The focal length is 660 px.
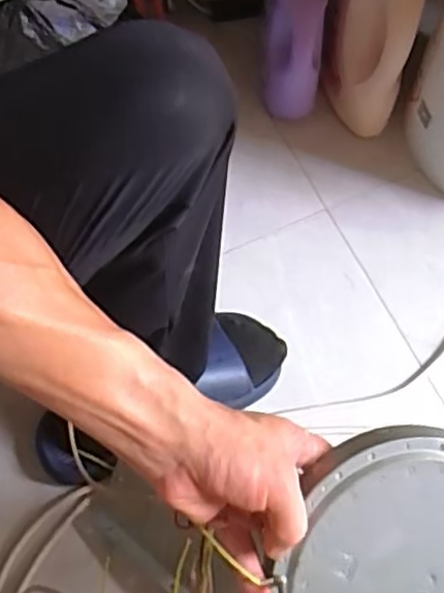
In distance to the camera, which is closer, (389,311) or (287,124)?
(389,311)

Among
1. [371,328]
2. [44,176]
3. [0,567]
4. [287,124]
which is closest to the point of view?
[44,176]

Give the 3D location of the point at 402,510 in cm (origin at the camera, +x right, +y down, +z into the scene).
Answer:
(11.7, 13.4, 45.9)

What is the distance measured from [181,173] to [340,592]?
0.28 meters

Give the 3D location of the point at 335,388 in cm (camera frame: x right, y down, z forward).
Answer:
(13.2, 10.2, 80.2)

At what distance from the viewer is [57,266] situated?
40.7 centimetres

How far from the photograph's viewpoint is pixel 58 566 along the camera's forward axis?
74.3cm

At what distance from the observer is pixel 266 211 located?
0.88 metres

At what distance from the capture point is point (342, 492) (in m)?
0.45

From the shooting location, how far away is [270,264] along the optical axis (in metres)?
0.86

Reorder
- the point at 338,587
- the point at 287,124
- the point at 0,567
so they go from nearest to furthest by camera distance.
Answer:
the point at 338,587, the point at 0,567, the point at 287,124

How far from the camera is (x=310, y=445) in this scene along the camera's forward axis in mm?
473

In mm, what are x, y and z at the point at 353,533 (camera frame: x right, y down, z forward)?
(85, 146, 456)

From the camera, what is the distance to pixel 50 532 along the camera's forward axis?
0.76 metres

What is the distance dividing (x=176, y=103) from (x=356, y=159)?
1.976 feet

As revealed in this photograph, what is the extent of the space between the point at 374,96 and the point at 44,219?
1.910ft

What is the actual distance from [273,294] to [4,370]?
489 millimetres

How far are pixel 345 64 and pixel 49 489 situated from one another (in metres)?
0.61

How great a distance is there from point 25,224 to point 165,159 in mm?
91

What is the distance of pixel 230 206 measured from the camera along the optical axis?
0.88 meters

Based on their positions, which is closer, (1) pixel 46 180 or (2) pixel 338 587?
(1) pixel 46 180

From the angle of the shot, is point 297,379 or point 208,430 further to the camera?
point 297,379

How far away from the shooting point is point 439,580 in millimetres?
464
